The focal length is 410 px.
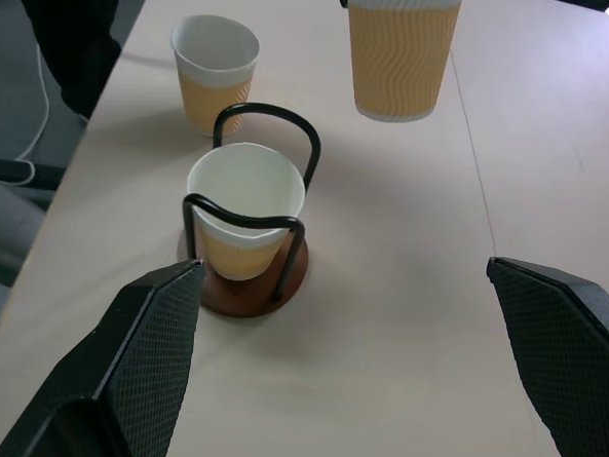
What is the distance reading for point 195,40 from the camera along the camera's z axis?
354mm

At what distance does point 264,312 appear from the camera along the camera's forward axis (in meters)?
0.311

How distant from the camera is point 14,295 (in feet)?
0.940

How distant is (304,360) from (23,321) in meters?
0.201

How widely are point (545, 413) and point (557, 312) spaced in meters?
0.021

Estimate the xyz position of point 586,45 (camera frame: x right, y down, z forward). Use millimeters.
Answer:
(454, -294, 648)

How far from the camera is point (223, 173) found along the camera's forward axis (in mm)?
271

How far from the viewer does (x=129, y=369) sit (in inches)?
2.49

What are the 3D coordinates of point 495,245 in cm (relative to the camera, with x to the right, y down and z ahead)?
(19.0, 1.7, 40.2)

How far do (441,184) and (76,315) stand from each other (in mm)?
354

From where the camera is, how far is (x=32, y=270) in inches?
11.69

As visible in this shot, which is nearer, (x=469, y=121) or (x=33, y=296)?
(x=33, y=296)

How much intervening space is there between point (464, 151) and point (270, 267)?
275 millimetres

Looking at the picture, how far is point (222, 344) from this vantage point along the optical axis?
0.979 feet

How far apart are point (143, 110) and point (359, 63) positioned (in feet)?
0.793

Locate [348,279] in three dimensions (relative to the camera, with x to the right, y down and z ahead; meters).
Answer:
(0.037, 0.044, 0.347)

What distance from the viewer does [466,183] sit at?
436mm

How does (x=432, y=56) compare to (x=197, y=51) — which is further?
(x=197, y=51)

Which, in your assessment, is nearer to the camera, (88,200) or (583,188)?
(88,200)

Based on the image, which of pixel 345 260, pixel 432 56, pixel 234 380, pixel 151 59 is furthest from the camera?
pixel 151 59

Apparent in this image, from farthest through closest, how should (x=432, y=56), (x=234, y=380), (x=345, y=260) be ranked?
(x=345, y=260) > (x=234, y=380) > (x=432, y=56)

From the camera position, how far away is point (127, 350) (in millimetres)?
63

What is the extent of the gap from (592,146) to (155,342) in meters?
0.609
